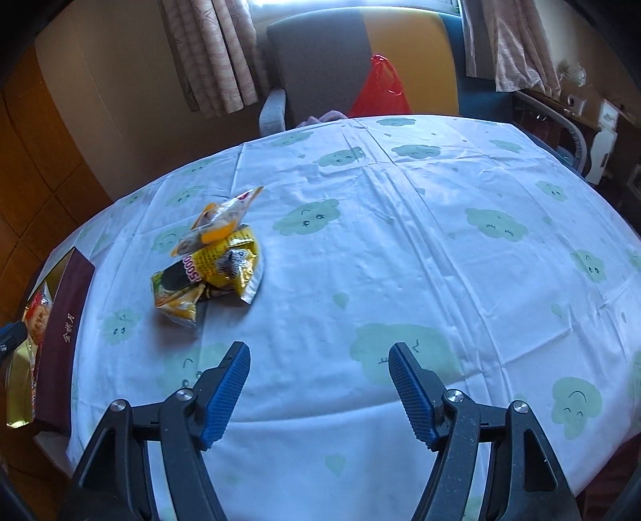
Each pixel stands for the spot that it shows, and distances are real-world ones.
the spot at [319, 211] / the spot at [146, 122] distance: 149.1 centimeters
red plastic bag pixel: [381, 88]
